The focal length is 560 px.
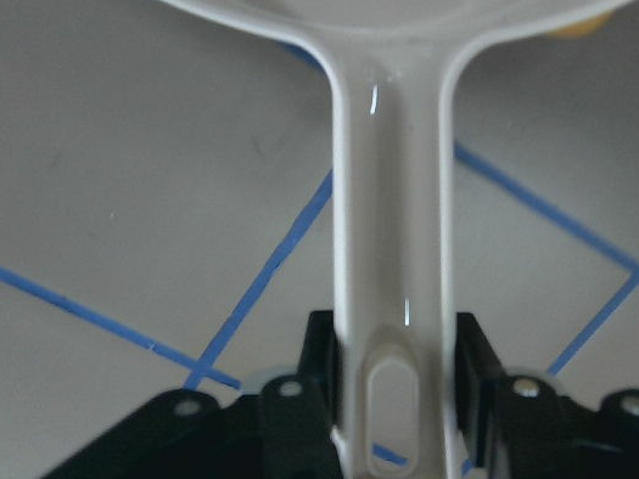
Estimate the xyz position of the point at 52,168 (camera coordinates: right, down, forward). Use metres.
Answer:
(-0.165, -0.044, 0.356)

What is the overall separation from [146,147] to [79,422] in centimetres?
21.0

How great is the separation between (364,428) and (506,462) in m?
0.062

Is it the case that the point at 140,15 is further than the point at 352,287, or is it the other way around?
the point at 140,15

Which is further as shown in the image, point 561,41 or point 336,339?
point 561,41

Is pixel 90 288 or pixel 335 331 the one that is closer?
pixel 335 331

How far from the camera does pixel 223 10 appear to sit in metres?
0.162

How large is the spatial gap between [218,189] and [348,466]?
24.7cm

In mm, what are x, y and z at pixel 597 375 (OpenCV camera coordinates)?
(210, 103, 417)

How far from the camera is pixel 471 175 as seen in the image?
1.207ft

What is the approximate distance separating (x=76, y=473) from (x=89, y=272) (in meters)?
0.317

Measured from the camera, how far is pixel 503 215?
1.236 feet

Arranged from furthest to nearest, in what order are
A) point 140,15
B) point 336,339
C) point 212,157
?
point 212,157, point 140,15, point 336,339

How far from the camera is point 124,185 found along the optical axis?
1.189 feet

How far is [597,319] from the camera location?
404 millimetres

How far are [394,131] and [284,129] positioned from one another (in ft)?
0.680

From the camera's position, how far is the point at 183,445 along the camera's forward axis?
0.317ft

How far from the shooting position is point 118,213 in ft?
1.212

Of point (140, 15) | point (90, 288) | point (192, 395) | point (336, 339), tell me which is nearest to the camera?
point (192, 395)

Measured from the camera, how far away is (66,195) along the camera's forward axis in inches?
14.29

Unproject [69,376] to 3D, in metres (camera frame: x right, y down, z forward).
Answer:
(-0.175, 0.096, 0.407)

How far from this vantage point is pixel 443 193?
0.146 metres

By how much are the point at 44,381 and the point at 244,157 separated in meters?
0.216
